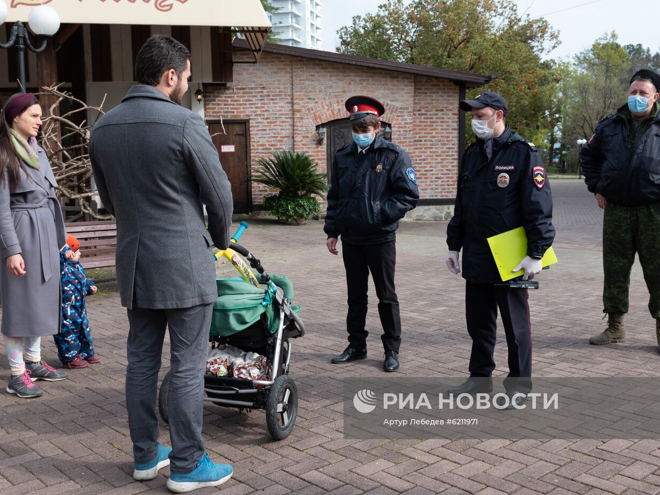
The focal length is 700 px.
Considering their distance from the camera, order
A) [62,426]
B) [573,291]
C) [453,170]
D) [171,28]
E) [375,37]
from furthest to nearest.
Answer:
[375,37] > [453,170] > [171,28] > [573,291] > [62,426]

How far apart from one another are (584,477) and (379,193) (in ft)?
7.88

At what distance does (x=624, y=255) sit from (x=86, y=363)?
4369mm

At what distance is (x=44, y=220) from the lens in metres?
4.68

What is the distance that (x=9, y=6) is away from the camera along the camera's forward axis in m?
10.1

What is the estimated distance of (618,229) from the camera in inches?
221

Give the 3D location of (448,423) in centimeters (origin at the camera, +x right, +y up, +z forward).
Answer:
(71, -104, 412)

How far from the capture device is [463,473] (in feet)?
11.3

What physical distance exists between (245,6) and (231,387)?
8502 millimetres

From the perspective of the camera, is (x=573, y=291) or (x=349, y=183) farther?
(x=573, y=291)

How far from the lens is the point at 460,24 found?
102ft

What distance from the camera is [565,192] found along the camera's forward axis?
1216 inches

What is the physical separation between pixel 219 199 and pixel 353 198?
2.06 metres

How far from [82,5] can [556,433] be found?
9.48 meters

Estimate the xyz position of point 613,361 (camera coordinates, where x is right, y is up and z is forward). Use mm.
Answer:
(2156, -870, 5252)

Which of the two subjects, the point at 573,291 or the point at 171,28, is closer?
the point at 573,291

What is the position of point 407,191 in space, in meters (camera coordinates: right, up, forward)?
(0.56, 0.40, 4.98)

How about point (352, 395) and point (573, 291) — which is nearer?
point (352, 395)

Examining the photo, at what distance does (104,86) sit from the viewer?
14.8m

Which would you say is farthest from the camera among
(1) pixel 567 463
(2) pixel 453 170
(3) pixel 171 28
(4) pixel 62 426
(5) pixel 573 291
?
(2) pixel 453 170

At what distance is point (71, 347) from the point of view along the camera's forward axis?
5.17 m

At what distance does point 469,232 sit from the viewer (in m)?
4.40

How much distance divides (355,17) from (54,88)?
1167 inches
